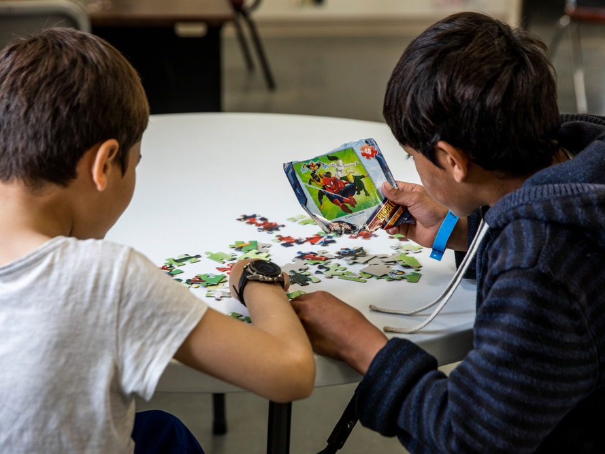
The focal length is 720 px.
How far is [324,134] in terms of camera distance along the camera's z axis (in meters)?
1.89

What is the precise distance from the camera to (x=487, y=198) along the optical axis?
103 centimetres

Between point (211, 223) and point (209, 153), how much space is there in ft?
1.57

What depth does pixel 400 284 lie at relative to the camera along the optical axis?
3.65ft

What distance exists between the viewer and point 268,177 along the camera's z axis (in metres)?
1.58

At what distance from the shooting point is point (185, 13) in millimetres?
3315

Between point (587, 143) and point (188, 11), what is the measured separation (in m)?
2.68

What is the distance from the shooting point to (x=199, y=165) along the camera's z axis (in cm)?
166

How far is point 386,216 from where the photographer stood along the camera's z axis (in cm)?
121

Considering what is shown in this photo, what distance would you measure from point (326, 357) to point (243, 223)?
1.47 feet

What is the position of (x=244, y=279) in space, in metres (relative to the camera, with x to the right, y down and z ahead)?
(-0.08, 0.07, 1.00)

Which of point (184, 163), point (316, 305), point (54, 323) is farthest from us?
point (184, 163)

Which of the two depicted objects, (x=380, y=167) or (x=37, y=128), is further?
(x=380, y=167)

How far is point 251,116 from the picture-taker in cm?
208

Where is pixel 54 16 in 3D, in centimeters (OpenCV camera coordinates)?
(-78, -66, 228)

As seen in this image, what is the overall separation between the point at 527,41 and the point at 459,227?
35 centimetres

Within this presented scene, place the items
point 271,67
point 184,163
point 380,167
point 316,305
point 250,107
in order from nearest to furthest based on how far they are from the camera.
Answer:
point 316,305
point 380,167
point 184,163
point 250,107
point 271,67

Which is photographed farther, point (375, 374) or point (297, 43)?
point (297, 43)

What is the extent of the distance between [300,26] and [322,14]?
0.26 m

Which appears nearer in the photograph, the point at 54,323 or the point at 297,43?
the point at 54,323

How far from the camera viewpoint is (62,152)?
889 mm

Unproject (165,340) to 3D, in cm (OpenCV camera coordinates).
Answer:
(-16, 13, 82)

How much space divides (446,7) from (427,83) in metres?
7.04
